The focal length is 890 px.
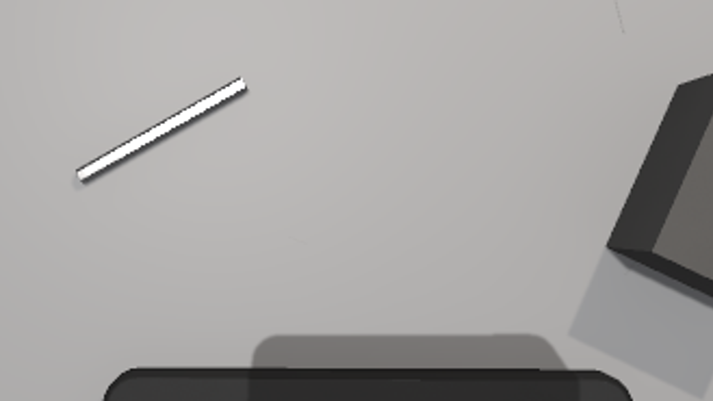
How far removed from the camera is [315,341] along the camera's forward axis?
0.853 feet

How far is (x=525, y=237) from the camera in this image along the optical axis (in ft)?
0.872

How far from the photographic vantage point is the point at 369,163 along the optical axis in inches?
10.32

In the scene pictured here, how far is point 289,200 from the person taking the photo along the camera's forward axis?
260 mm

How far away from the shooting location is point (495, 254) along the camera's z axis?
26.5cm

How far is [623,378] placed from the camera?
0.268 metres

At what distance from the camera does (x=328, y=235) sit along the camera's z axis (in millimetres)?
261

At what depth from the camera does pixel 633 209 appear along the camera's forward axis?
0.852ft

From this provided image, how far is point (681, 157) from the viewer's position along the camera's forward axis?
0.244 m
